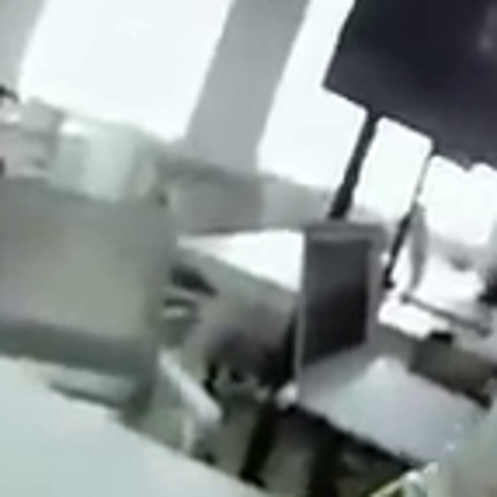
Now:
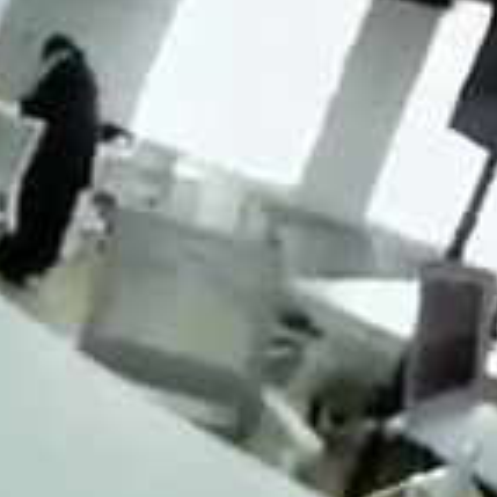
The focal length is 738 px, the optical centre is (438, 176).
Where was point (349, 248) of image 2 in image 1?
[238, 200]
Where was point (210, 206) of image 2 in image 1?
[97, 163]
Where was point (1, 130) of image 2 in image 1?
out of view
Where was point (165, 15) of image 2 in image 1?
out of view
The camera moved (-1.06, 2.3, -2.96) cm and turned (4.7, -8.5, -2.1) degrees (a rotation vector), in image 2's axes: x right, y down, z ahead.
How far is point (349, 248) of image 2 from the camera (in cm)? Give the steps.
In image 1: (238, 200)
Lens distortion: too large to triangulate
Depth ≈ 448.3 cm
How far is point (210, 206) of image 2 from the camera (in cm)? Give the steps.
In image 1: (97, 163)
Lens distortion: too large to triangulate
Depth ≈ 437.7 cm
